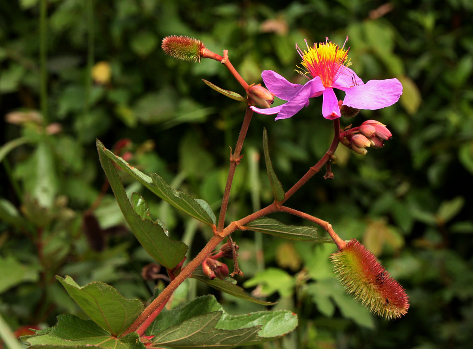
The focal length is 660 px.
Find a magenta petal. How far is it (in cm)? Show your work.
Location: (373, 94)
Edge pixels: (343, 99), (402, 89)
Size in pixels = √((402 - 343)² + (99 - 89)²) = 60 px
Real size ≈ 3.2 cm
Distance = focal length · real size / size in pixels = 660 · 3.2 / 60 = 35.2 cm
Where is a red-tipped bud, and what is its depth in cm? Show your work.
Location: (369, 281)
Edge pixels: (340, 250), (402, 315)
Size in pixels = √((402 - 340)² + (315 - 250)²) = 90 px
Real size ≈ 4.5 cm
Distance = focal length · real size / size in pixels = 660 · 4.5 / 90 = 33.0 cm
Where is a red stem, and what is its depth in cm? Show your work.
Location: (232, 167)
Edge pixels: (217, 230), (248, 107)
Size in pixels = √((248 - 217)² + (230 - 107)²) = 127 px
Real size ≈ 6.7 cm
Distance = focal length · real size / size in pixels = 660 · 6.7 / 127 = 34.8 cm
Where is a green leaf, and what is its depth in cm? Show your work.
Location: (142, 225)
Edge pixels: (97, 144), (175, 265)
Size in pixels = √((175 - 97)² + (265 - 144)²) = 144 px
Real size ≈ 7.6 cm
Distance = focal length · real size / size in pixels = 660 · 7.6 / 144 = 34.8 cm
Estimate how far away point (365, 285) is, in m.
0.33
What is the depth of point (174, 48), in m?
0.35
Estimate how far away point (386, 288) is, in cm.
32.7
